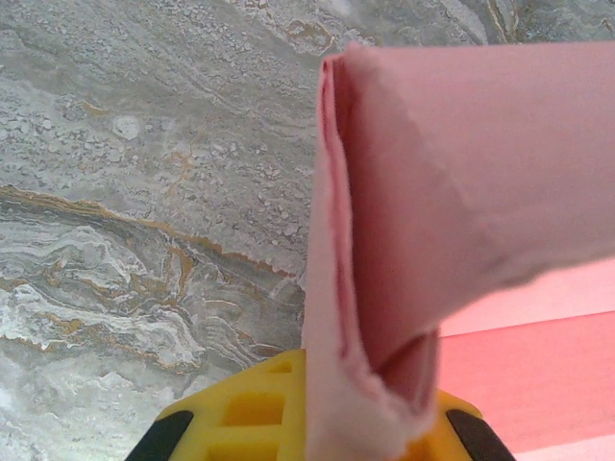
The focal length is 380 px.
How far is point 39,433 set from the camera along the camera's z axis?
14.6cm

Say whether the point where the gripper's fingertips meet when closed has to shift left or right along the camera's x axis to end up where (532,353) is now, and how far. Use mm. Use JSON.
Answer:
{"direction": "right", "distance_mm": 72}

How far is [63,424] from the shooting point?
148 mm

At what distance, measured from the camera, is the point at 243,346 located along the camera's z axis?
0.551 ft

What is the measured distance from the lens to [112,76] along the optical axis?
0.157 m

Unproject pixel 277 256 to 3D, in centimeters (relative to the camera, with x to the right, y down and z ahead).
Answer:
(-1.6, 1.2, 17.3)

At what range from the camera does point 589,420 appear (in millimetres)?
118

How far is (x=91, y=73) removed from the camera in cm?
15.5

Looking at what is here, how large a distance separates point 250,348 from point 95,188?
94 millimetres

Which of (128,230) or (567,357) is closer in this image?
(567,357)

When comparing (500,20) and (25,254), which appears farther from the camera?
(500,20)

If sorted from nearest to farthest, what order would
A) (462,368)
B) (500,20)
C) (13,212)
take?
1. (462,368)
2. (13,212)
3. (500,20)

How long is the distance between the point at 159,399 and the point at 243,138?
118 mm

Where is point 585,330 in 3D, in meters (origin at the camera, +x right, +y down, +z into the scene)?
(0.094, 0.034, 0.128)

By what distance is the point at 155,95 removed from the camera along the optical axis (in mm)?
161

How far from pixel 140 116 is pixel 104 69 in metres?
0.024

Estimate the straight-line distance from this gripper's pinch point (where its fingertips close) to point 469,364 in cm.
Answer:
5.9

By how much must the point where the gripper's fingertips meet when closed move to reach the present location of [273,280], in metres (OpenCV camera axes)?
(-0.019, -0.012, 0.079)

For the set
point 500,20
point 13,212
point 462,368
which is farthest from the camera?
point 500,20

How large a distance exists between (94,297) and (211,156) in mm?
76

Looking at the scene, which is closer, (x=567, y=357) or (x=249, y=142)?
(x=567, y=357)

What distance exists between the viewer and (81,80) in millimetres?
154

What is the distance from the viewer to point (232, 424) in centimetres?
6.3

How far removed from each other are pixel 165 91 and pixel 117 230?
63 mm

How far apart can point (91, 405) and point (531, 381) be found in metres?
0.165

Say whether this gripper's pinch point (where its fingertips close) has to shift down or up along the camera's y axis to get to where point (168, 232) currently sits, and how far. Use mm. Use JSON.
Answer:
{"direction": "up", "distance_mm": 34}

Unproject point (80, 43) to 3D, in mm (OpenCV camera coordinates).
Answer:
(-96, -78, 154)
